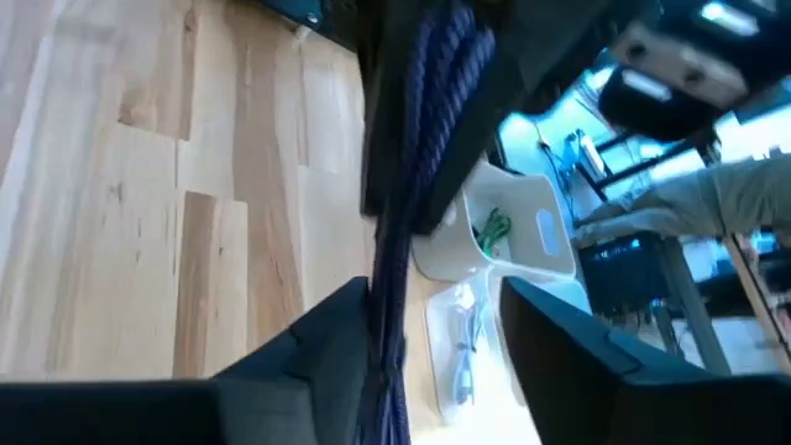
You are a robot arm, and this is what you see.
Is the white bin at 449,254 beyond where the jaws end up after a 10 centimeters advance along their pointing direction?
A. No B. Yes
B.
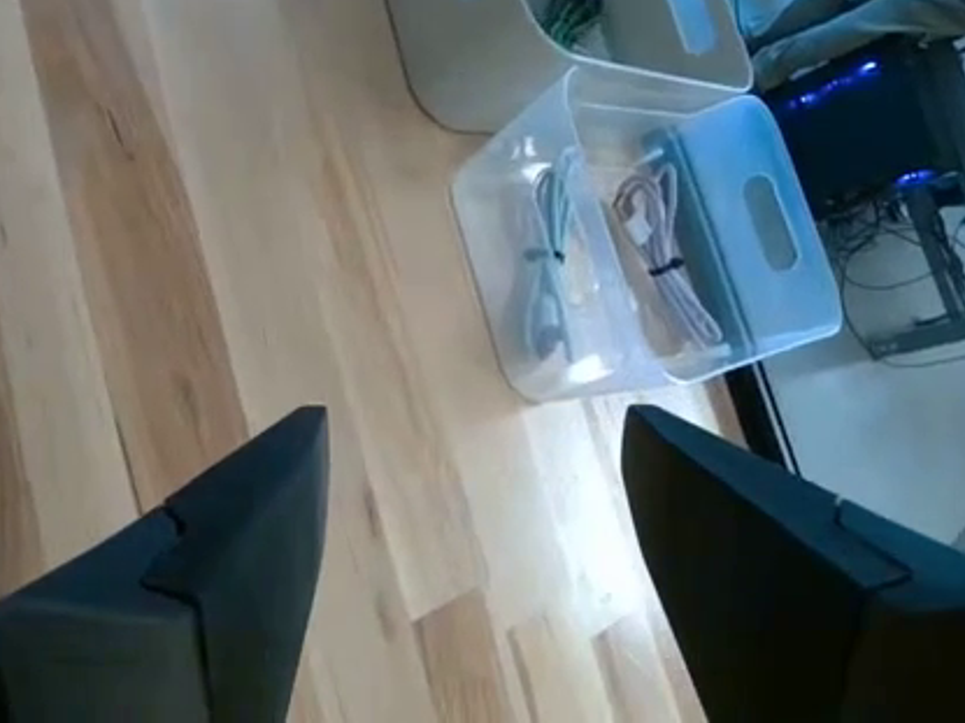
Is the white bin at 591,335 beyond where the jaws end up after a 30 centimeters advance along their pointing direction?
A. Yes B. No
B.
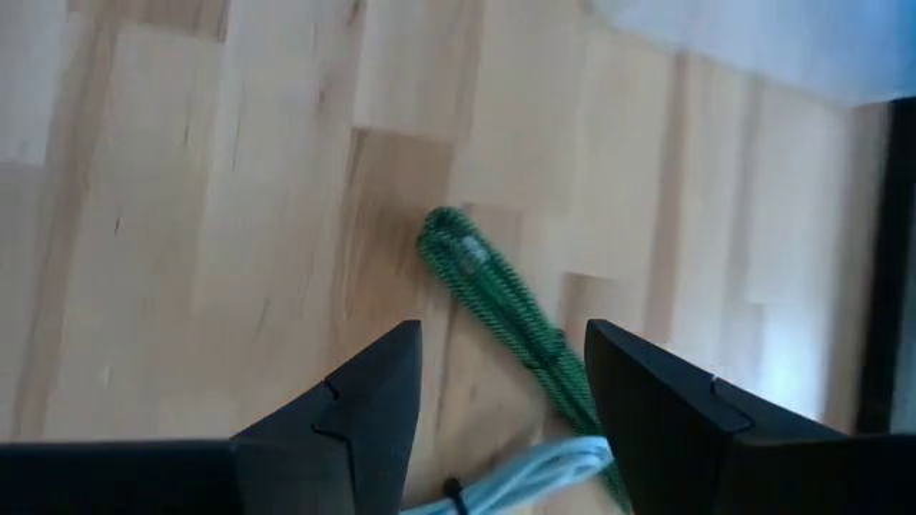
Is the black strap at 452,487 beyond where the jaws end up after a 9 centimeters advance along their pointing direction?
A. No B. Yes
A.
